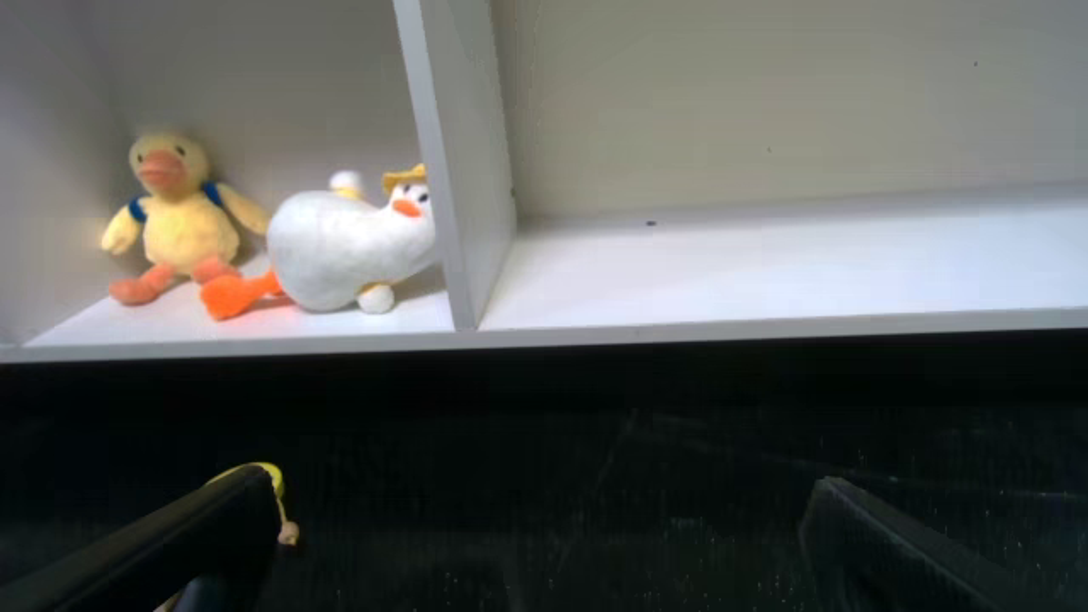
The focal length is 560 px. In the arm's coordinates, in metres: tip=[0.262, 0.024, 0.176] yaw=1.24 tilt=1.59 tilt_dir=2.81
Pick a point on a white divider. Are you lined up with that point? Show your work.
White divider: pixel (454, 162)
Spot straight below the gripper: below the picture
Offset right in the picture ≈ -0.051 m
Offset up in the picture ≈ 0.232 m
Picture right, in the arm's axes = (cos(yaw), sin(yaw)) = (cos(1.24), sin(1.24)) = (0.325, 0.946)
Picture up, in the arm's axes = (-sin(yaw), cos(yaw)) = (-0.946, 0.325)
Move = offset right × picture right + offset up × picture up = -0.051 × (0.325, 0.946) + 0.232 × (-0.946, 0.325) = (-0.236, 0.027) m
Target = tip + move = (0.262, 0.024) + (-0.236, 0.027) = (0.026, 0.051) m
Distance to move = √((-0.236)² + 0.027²) = 0.238 m
Lined up (within 0.02 m)? 0.238 ≥ 0.02, so no
